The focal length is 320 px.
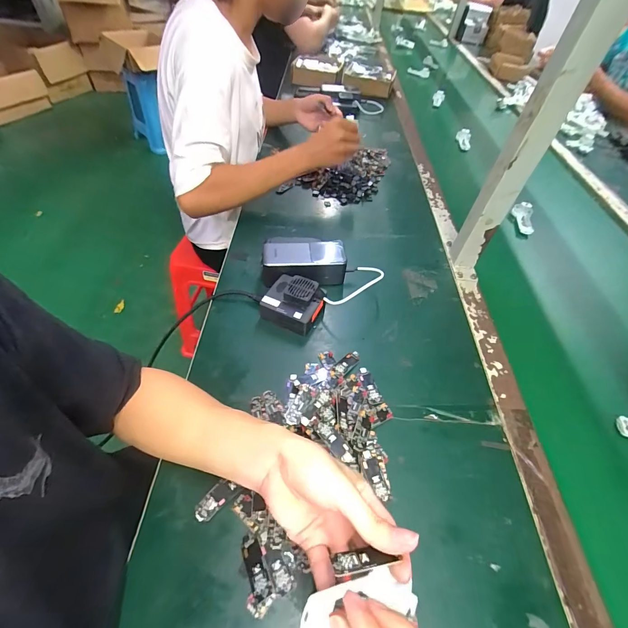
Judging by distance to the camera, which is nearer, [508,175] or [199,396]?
[199,396]

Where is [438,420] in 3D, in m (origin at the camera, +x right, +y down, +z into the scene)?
(0.153, 0.131, 0.399)

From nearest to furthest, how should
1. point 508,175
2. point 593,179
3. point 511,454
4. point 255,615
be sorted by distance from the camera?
point 255,615
point 511,454
point 508,175
point 593,179

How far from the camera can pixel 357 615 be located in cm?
18.1

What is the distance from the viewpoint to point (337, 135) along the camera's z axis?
0.618m

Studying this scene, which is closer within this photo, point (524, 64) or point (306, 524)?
point (306, 524)

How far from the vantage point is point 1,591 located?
17.6 centimetres

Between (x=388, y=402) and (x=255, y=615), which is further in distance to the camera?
(x=388, y=402)

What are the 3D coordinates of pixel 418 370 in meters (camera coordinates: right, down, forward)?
(0.143, 0.077, 0.443)

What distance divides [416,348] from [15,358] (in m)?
0.428

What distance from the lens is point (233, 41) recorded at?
23.01 inches

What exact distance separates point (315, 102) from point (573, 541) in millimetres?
879

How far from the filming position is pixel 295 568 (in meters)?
0.300

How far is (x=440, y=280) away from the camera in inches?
21.85

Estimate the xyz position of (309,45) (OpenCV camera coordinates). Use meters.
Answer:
(-0.020, -1.107, 1.338)

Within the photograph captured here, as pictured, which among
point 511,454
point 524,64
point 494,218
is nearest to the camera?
point 511,454

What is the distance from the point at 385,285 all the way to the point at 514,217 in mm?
389

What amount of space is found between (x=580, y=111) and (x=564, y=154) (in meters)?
0.298

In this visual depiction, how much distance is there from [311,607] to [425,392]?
283 mm

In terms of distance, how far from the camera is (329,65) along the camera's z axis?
112.0 centimetres

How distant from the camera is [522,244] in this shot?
2.227 ft

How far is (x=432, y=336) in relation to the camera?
47.9 centimetres

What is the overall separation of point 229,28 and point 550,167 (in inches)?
35.86
